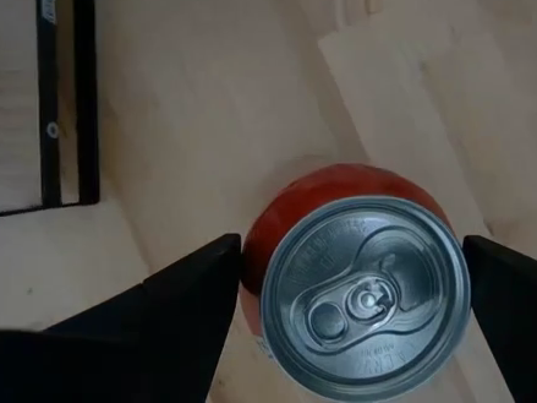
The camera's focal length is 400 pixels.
| TCP delta to the red can @ 339,181 | 5 mm to the left, 22 mm up, 2 mm back |
| distance, fingertips to the red canned beverage @ 356,276 | 13 mm |
